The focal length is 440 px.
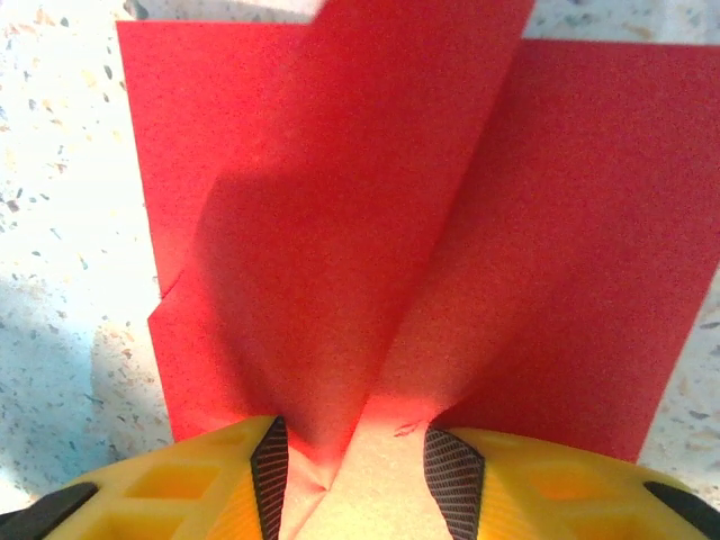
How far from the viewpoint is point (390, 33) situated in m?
0.063

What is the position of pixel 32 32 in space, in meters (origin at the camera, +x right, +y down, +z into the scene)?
(-0.062, -0.045, 0.082)

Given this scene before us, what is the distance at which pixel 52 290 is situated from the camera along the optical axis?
109 millimetres

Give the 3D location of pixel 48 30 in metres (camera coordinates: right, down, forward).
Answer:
(-0.058, -0.045, 0.080)

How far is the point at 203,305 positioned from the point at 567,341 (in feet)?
0.234

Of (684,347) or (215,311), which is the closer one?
(684,347)

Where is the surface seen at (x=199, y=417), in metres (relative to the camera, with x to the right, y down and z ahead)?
(-0.040, 0.036, 0.109)

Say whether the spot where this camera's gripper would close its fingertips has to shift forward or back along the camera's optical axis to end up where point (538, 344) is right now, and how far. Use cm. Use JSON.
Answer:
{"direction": "back", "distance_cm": 1.9}

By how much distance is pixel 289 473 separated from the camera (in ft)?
0.347

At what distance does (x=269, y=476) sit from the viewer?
0.080m

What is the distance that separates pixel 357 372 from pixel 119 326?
2.39 inches

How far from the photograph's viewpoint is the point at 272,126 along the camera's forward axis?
74 millimetres

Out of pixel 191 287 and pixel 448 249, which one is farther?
pixel 191 287

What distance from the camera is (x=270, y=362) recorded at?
9.4 cm

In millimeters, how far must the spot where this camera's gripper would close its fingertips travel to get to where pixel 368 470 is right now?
11

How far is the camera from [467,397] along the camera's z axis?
0.271 ft

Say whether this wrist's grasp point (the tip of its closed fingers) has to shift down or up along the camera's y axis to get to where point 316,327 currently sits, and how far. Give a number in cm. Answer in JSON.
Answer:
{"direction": "up", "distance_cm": 2.4}

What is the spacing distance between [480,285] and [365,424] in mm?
41

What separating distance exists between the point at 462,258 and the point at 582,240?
0.059 ft

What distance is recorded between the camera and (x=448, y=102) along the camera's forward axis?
0.211 feet

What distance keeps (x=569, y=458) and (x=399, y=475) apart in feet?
0.127

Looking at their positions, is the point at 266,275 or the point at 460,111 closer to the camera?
the point at 460,111

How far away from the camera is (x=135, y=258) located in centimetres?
9.6

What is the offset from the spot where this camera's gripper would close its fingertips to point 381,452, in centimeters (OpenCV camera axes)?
(0.3, 0.4, 0.2)
